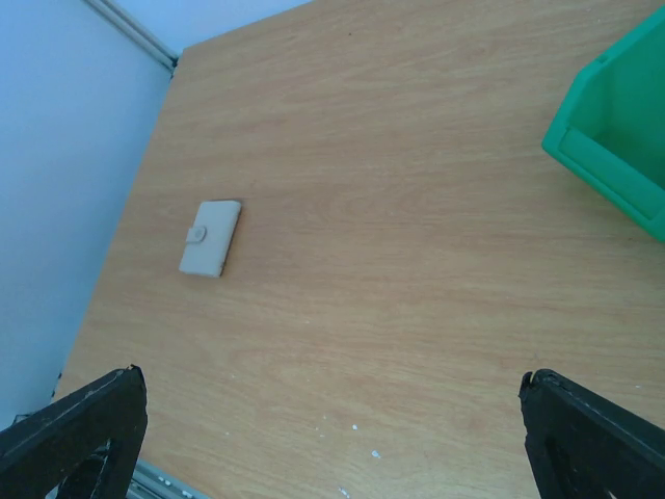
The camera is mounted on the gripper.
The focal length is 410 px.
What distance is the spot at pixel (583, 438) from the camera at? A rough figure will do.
I'd say 7 centimeters.
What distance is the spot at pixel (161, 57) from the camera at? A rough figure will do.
I'd say 85 centimeters.
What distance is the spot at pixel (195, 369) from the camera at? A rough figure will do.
I'd say 51 centimeters.
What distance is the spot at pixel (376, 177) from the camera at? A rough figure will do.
I'd say 46 centimeters.
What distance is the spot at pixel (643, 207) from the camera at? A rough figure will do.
I'd say 29 centimeters.
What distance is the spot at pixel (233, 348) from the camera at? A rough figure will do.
I'd say 49 centimeters.
